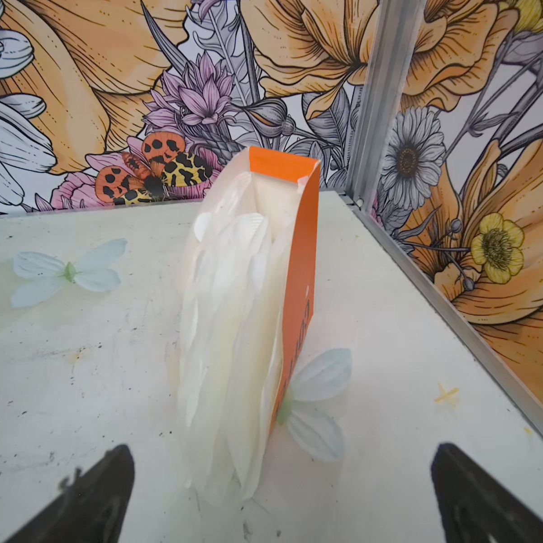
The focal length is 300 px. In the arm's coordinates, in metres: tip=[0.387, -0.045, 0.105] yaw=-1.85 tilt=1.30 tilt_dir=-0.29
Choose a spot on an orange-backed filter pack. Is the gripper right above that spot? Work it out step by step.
Orange-backed filter pack: at (235, 329)
Spot straight below the gripper: (271, 539)
Error right in the image ≈ -0.021 m
Error up in the image ≈ 0.058 m
Image right, in the arm's axes = (cos(yaw), sin(yaw)) = (cos(-1.85), sin(-1.85)) = (-0.276, -0.961)
Image up, in the arm's axes = (-sin(yaw), cos(yaw)) = (0.961, -0.276)
Move = error right * image right + error up * image up = -0.021 * (-0.276, -0.961) + 0.058 * (0.961, -0.276) = (0.062, 0.004) m
Goal = tip + move = (0.387, -0.045) + (0.062, 0.004) = (0.449, -0.041) m
Length of the move = sqrt(0.062^2 + 0.004^2) = 0.062 m
Lined up (within 0.02 m)? 0.062 >= 0.02, so no
